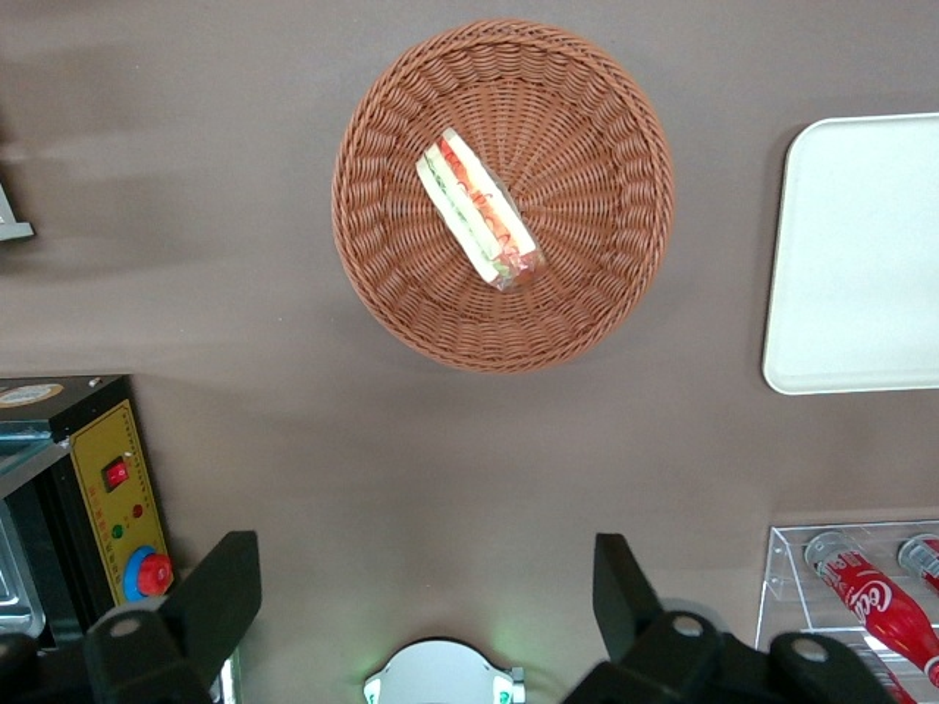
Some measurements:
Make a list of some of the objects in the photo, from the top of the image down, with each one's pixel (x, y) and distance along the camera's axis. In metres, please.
1. brown wicker basket: [583, 154], 0.511 m
2. white tray: [854, 307], 0.564 m
3. clear plastic bin: [794, 599], 0.677 m
4. red soda bottle: [889, 615], 0.539 m

